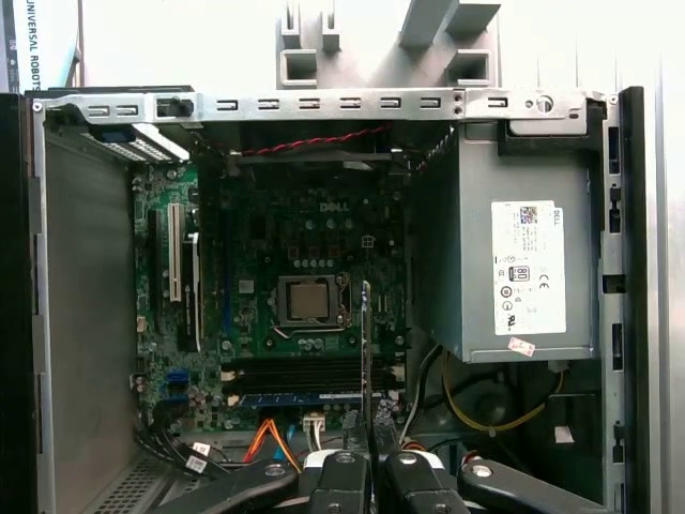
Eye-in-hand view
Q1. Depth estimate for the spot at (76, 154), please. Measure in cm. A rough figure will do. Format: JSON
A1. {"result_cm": 30}

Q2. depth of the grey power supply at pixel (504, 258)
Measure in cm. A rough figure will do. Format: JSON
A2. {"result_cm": 25}

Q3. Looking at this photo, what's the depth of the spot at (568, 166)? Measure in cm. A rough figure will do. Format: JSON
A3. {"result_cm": 25}

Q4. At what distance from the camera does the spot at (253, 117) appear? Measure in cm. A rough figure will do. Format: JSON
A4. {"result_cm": 23}

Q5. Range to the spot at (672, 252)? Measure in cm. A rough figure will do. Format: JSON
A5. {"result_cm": 41}

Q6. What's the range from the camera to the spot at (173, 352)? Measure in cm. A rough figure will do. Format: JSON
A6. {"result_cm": 38}

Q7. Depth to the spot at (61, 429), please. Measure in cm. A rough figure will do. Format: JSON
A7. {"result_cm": 28}

